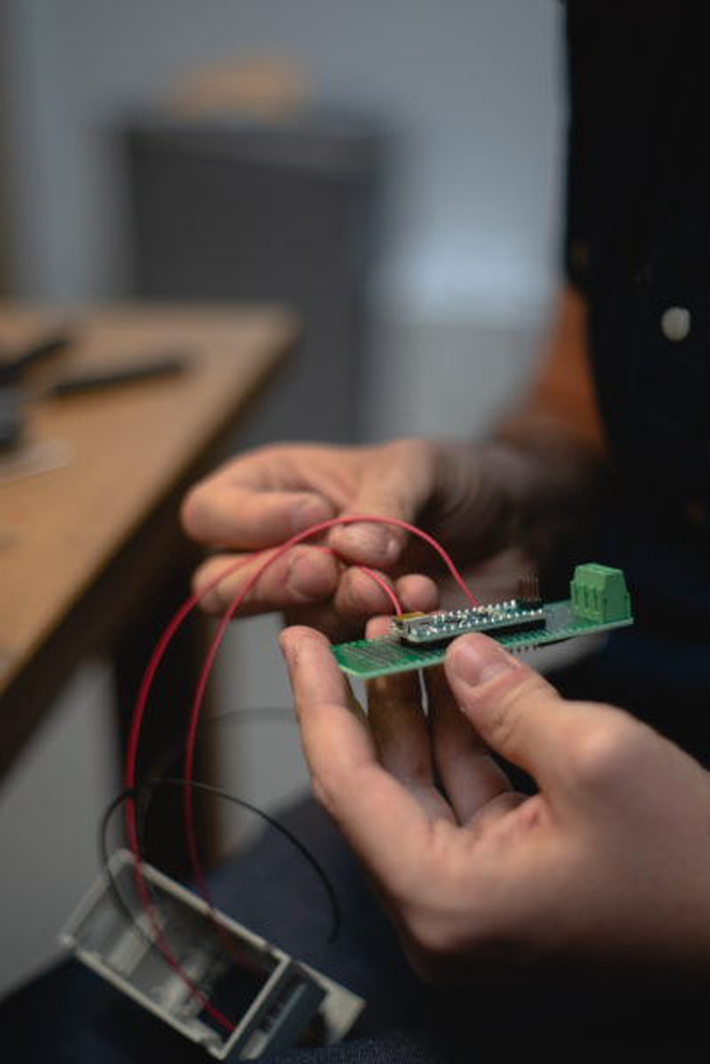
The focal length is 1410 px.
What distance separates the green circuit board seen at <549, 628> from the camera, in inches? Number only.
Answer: 18.1
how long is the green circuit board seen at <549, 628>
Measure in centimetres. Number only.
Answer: 9.6
